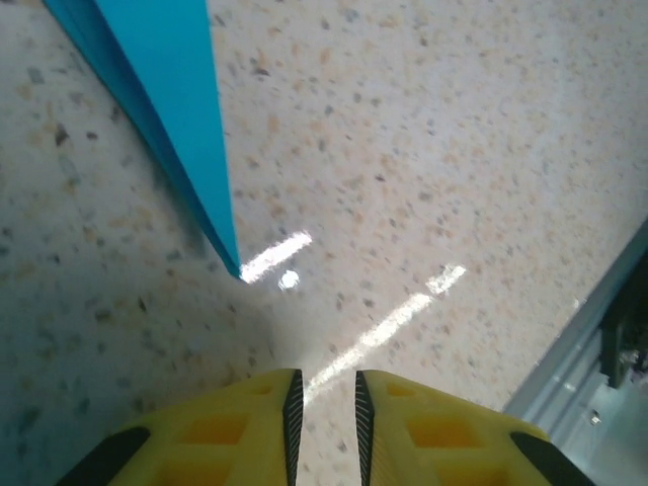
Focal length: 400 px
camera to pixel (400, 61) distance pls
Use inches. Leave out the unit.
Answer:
4.2
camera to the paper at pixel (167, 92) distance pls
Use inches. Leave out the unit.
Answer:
2.5
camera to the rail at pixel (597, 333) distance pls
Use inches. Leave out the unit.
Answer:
10.4
